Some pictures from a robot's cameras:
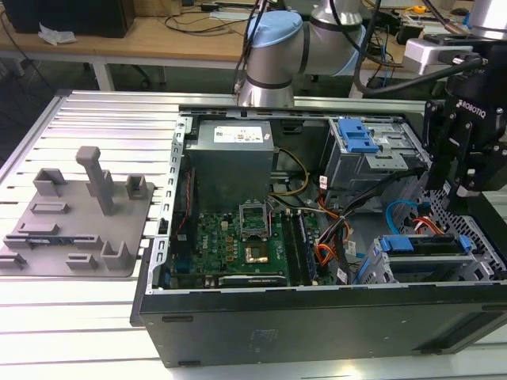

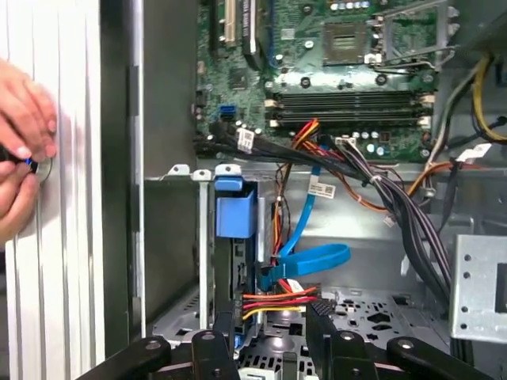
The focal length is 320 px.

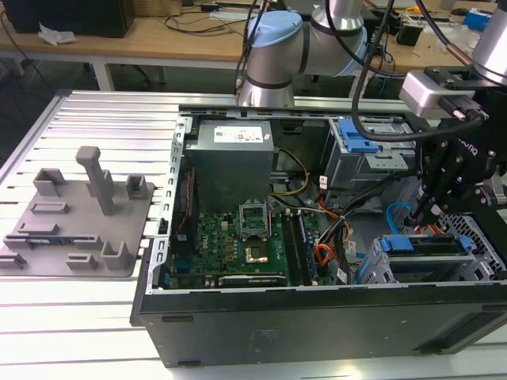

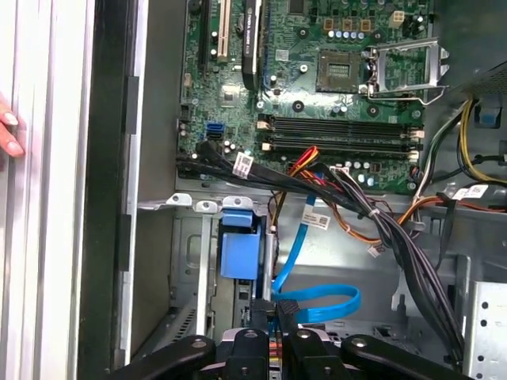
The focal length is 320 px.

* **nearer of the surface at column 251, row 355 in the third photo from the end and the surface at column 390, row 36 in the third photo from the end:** surface at column 251, row 355 in the third photo from the end
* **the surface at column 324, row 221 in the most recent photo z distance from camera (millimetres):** 278
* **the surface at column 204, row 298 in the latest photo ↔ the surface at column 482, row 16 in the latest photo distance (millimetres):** 295
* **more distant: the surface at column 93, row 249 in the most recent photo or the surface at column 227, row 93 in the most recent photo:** surface at column 227, row 93 in the most recent photo
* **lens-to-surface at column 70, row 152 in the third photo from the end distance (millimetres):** 408
